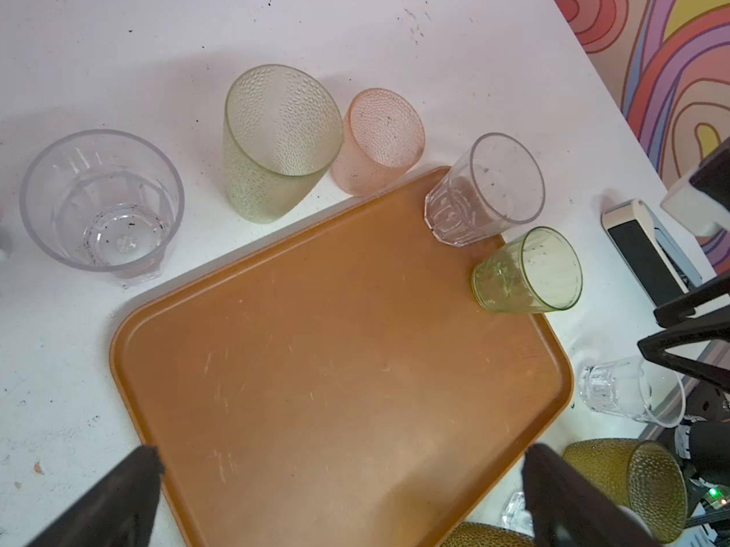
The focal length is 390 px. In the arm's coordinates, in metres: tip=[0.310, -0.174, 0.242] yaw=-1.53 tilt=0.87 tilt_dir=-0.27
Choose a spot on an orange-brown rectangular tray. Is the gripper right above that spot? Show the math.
Orange-brown rectangular tray: pixel (336, 401)
Going straight down, the gripper lands at: (234, 424)
Gap right in the picture ≈ 0.083 m
Gap up in the picture ≈ 0.015 m
Picture right, in the arm's axes = (cos(yaw), sin(yaw)) = (cos(-1.53), sin(-1.53)) = (0.041, -0.999)
Picture up, in the arm's axes = (-sin(yaw), cos(yaw)) = (0.999, 0.041)
Move = gap right × picture right + gap up × picture up = 0.083 × (0.041, -0.999) + 0.015 × (0.999, 0.041) = (0.018, -0.082) m
Goal = tip + move = (0.310, -0.174) + (0.018, -0.082) = (0.328, -0.256) m
Length of the move = √(0.018² + (-0.082)²) = 0.084 m
Lined up (within 0.02 m)? 0.084 ≥ 0.02, so no
